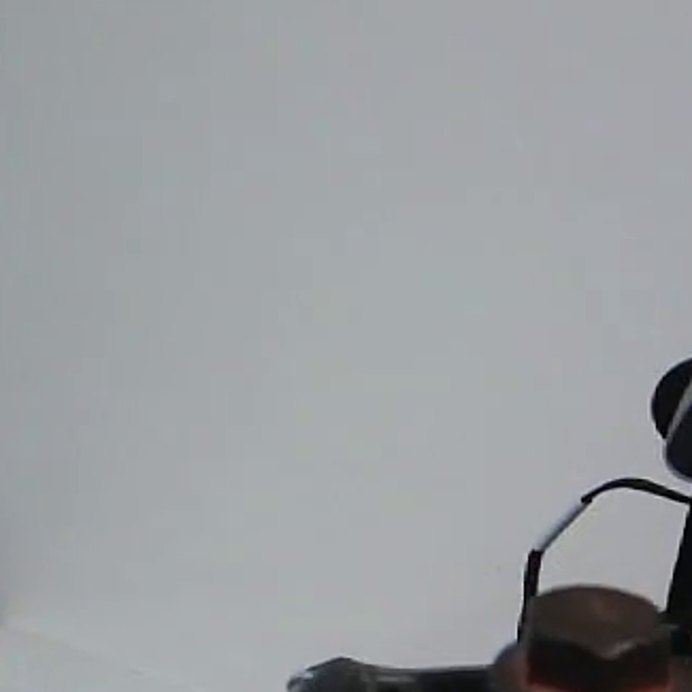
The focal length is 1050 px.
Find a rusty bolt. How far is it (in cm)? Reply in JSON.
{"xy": [595, 641], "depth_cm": 9.7}
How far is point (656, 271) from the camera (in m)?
0.57
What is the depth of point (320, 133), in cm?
57.5
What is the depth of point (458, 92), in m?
0.55
